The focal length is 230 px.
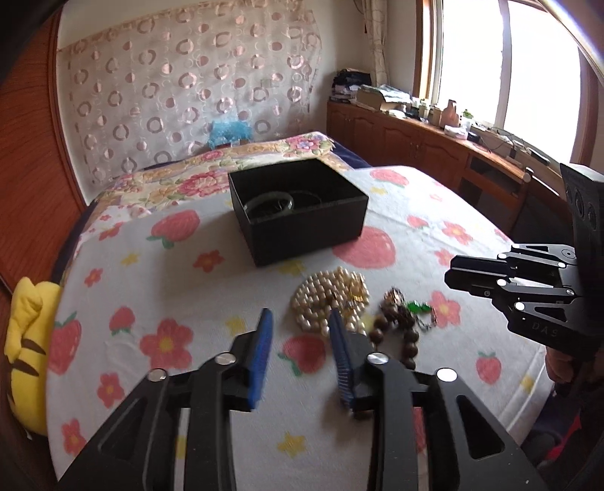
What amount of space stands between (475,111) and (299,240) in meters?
1.950

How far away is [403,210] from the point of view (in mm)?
321

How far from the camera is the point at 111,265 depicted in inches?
9.06

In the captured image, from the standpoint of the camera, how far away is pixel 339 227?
0.241 meters

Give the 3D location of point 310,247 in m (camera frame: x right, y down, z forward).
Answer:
(0.010, -0.009, 0.243)

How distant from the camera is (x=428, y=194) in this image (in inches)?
14.41

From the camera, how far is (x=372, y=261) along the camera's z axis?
0.793 ft

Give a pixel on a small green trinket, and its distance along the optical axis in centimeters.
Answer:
(415, 307), 19.6 centimeters

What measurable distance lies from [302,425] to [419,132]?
1.611 meters

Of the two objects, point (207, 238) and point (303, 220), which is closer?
point (303, 220)

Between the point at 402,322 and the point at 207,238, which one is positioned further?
the point at 207,238

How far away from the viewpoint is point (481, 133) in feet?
3.429

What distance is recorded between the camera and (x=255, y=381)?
7.4 centimetres

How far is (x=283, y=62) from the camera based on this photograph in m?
1.483

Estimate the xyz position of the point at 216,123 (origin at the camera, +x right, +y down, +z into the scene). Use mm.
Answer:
(-742, -1165, 1695)

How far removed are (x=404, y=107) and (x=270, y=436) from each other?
2011 millimetres

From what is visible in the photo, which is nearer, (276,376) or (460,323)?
(276,376)

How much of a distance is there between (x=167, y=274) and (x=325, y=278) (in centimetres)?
17.0

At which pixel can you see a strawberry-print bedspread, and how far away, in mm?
[159,272], 225 mm
